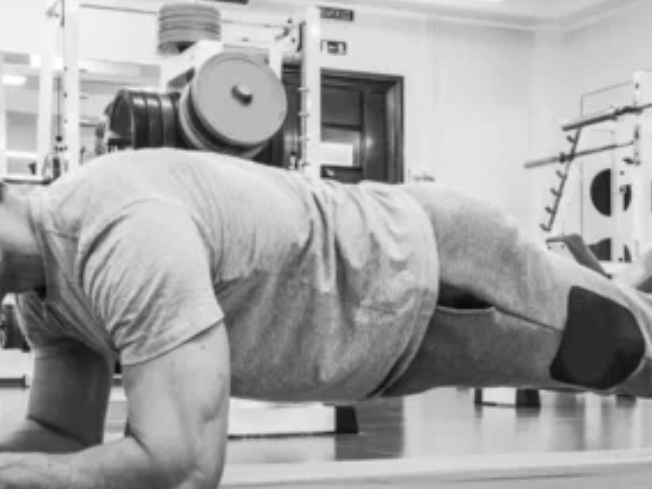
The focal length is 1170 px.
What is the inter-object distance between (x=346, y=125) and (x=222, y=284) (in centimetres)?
768

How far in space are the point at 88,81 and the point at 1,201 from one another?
22.3ft

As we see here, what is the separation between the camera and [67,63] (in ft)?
16.0

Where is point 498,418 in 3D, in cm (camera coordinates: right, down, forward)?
(62, 62, 415)

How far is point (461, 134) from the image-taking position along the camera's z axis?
9.28 meters

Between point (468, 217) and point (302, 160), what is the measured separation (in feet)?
9.64

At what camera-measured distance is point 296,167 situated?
15.9 feet

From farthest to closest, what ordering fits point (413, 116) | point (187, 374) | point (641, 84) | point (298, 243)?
1. point (413, 116)
2. point (641, 84)
3. point (298, 243)
4. point (187, 374)

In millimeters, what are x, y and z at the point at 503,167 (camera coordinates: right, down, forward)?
(1416, -612, 9412)

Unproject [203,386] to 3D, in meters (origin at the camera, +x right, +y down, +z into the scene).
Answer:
(-0.15, 0.17, 1.41)

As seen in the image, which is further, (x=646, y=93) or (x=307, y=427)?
(x=646, y=93)

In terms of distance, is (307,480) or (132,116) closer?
(307,480)

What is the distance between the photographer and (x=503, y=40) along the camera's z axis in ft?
31.4

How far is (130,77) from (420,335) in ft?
20.7

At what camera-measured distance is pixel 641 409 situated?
4705 mm

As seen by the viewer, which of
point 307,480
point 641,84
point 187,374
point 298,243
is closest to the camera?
point 187,374

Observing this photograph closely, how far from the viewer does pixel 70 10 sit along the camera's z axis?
16.4 feet

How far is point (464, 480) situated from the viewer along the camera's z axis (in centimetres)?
201

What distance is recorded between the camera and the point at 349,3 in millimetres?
8884

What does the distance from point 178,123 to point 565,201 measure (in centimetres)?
388

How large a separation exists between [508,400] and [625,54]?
473 cm

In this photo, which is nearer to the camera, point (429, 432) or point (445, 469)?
point (445, 469)

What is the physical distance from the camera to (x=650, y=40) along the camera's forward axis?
8.80m
